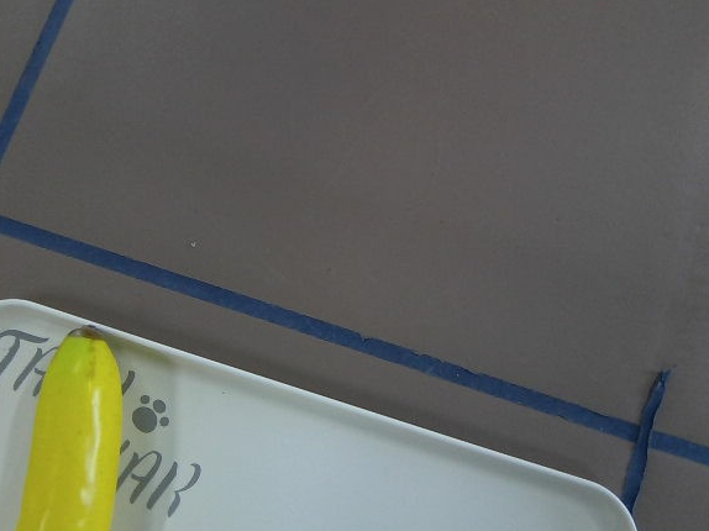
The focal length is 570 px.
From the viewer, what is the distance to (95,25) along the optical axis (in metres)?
0.349

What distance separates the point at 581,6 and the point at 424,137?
134 millimetres

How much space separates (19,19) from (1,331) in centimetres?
18.9

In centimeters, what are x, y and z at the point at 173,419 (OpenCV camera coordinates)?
(-9.8, 8.3, 31.2)

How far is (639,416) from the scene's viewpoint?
32.1 centimetres

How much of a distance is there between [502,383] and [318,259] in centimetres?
12.5

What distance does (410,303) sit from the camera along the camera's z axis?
32.8 cm

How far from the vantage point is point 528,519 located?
0.308 meters

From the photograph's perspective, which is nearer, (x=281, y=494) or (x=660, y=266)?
(x=281, y=494)

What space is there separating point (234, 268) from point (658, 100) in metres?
0.277

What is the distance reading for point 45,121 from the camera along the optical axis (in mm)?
339

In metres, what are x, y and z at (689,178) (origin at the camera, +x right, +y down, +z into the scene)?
(0.202, -0.053, 0.343)

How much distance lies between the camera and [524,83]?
350 mm

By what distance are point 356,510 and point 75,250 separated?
0.697 feet

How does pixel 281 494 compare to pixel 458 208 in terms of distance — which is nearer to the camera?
pixel 281 494

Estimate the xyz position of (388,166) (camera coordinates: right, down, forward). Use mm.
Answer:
(20, -59, 340)

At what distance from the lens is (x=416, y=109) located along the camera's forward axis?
0.346m

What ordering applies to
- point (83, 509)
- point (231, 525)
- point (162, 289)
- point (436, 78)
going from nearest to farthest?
point (83, 509), point (231, 525), point (162, 289), point (436, 78)

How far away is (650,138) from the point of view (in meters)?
0.346

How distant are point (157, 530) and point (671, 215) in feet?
1.113

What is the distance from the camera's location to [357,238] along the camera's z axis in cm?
33.3

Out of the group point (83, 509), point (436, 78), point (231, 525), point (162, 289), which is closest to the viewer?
point (83, 509)

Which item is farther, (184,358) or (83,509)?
(184,358)
